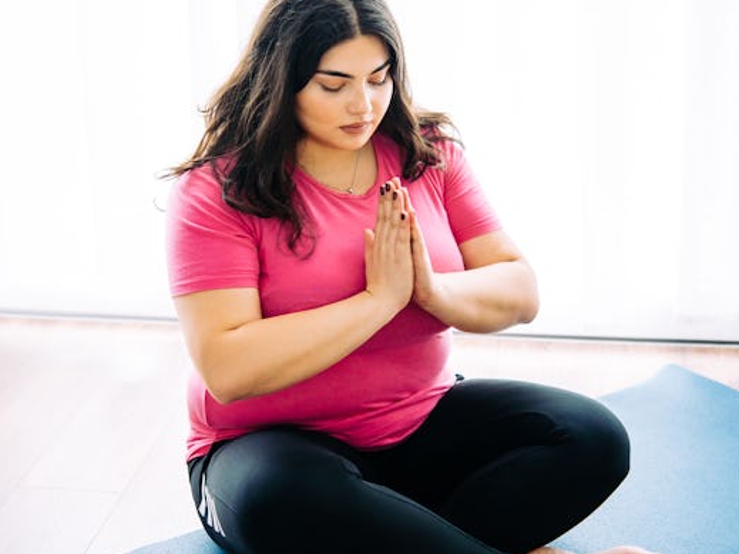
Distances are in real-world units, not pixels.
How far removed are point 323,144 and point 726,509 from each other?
1.01 metres

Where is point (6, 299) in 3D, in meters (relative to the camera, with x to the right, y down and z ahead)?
(-1.08, 0.07, 3.25)

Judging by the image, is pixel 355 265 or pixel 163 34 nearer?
pixel 355 265

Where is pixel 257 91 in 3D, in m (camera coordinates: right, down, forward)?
(-0.18, -0.30, 1.77)

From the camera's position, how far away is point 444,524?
1.69 m

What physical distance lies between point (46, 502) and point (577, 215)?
1.50 meters

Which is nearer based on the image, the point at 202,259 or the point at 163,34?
the point at 202,259

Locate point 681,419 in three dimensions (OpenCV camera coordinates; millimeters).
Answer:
(687, 314, 2448)

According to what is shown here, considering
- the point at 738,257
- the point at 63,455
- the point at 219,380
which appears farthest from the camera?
the point at 738,257

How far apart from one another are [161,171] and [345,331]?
1443mm

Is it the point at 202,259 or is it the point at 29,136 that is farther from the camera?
the point at 29,136

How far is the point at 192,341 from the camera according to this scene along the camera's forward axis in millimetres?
1742

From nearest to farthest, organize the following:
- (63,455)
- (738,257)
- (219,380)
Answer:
1. (219,380)
2. (63,455)
3. (738,257)

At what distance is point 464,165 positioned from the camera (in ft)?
6.62

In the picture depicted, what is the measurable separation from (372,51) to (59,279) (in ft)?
5.86

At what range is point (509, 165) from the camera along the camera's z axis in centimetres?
288

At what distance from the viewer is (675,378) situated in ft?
8.74

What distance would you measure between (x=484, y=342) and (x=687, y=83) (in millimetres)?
836

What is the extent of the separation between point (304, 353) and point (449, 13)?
53.7 inches

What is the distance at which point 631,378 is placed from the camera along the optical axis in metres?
2.71

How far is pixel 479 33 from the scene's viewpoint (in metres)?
2.80

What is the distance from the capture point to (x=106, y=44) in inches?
117

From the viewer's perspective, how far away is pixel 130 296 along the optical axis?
319 centimetres
